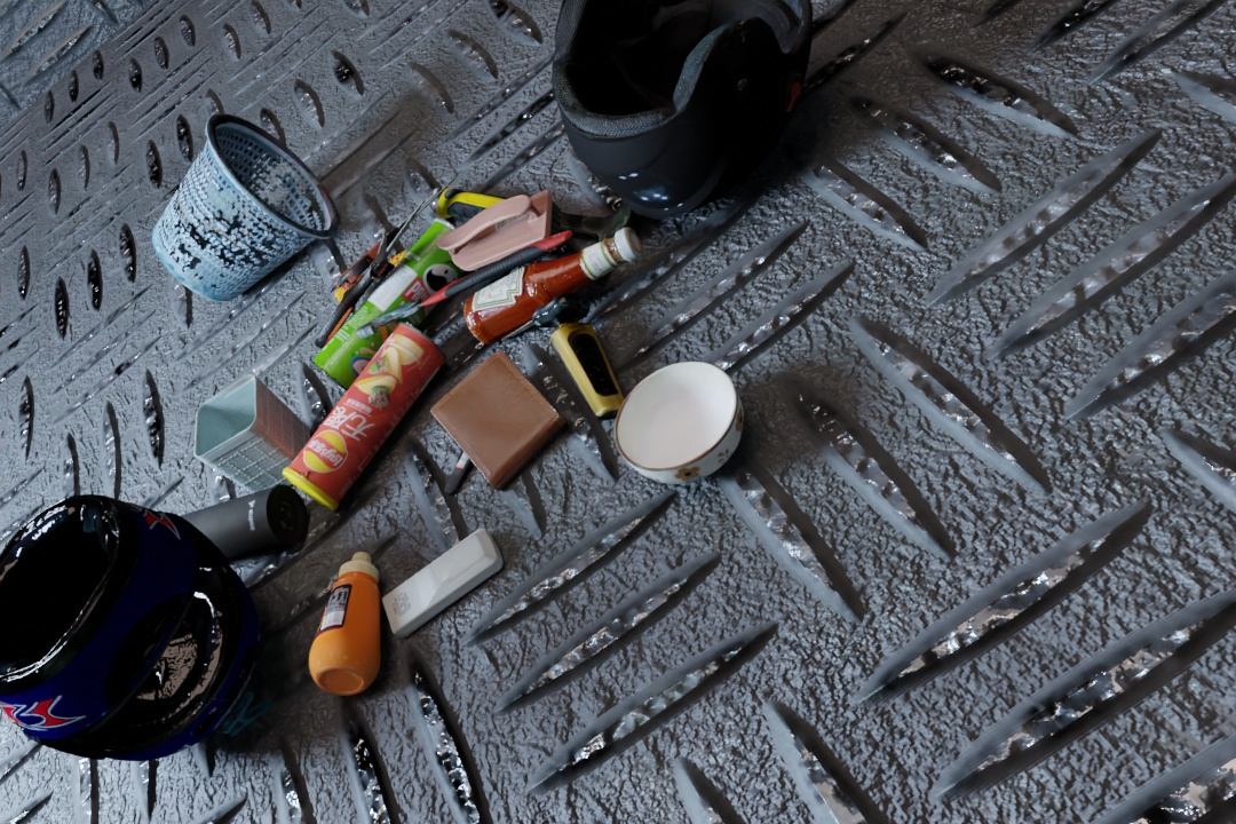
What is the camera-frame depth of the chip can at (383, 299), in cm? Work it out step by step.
Edges: (452, 227), (321, 371)
True size across the view ≈ 23.3 cm
Size in the image = √((452 - 321)² + (371 - 227)²) = 195 px
Focal length ≈ 1050 px
Distance from the camera = focal length · true size / size in the image = 1050 · 23.3 / 195 = 125.5 cm
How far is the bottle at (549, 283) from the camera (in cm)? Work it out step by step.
Edges: (467, 327), (635, 232)
True size across the view ≈ 20.5 cm
Size in the image = √((635 - 467)² + (327 - 232)²) = 193 px
Distance from the camera = focal length · true size / size in the image = 1050 · 20.5 / 193 = 111.5 cm
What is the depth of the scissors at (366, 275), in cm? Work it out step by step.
Edges: (420, 204), (320, 347)
True size across the view ≈ 20.8 cm
Size in the image = √((420 - 320)² + (347 - 204)²) = 174 px
Distance from the camera = focal length · true size / size in the image = 1050 · 20.8 / 174 = 125.5 cm
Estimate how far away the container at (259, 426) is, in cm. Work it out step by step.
Edges: (201, 404), (290, 462)
True size across the view ≈ 12.3 cm
Size in the image = √((290 - 201)² + (462 - 404)²) = 106 px
Distance from the camera = focal length · true size / size in the image = 1050 · 12.3 / 106 = 121.8 cm
